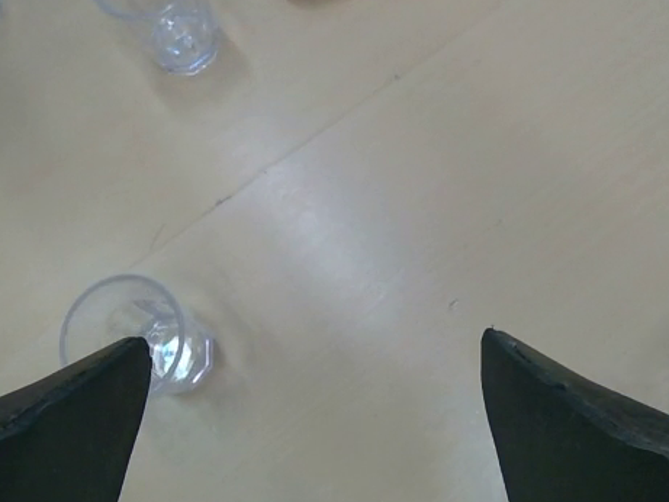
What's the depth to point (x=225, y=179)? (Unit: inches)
About 14.6 in.

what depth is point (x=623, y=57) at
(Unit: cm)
About 36.1 cm.

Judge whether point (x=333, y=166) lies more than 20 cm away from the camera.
Yes.

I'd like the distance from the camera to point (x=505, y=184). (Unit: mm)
About 348 mm.

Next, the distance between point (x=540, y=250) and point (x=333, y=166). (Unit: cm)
About 13.5 cm.

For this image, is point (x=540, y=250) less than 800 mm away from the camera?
Yes.

